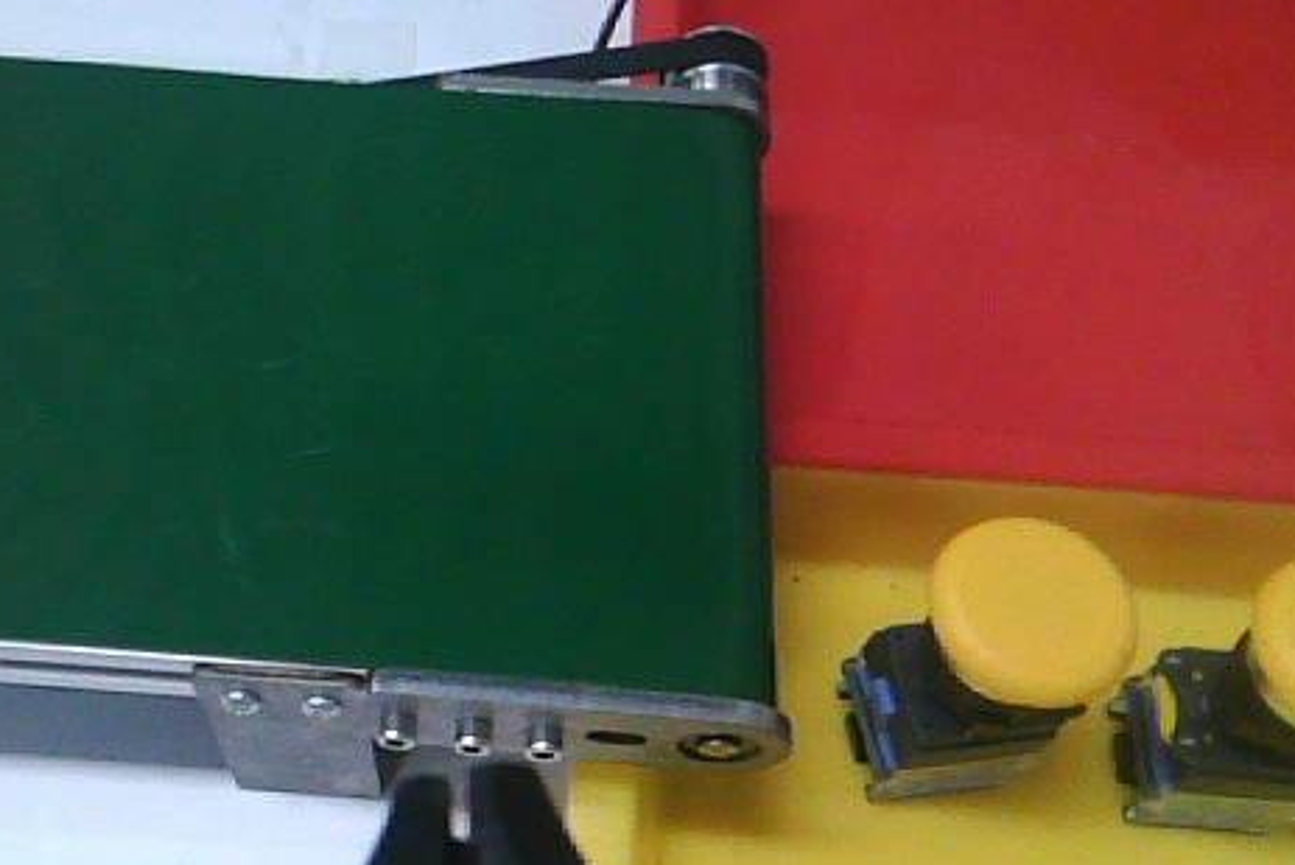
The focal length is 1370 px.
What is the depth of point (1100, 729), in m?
0.327
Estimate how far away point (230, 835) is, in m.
0.315
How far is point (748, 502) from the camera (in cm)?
28.0
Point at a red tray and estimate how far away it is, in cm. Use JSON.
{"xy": [1064, 222], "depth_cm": 40.0}
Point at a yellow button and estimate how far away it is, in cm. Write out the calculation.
Position in the image: (1033, 614)
Endpoints: (932, 613), (1131, 613)
Apparent size = 1131 - 932 = 199 px
Physical size: about 3.7 cm
Distance = focal length * physical size / apparent size = 1370 * 3.7 / 199 = 25.5 cm
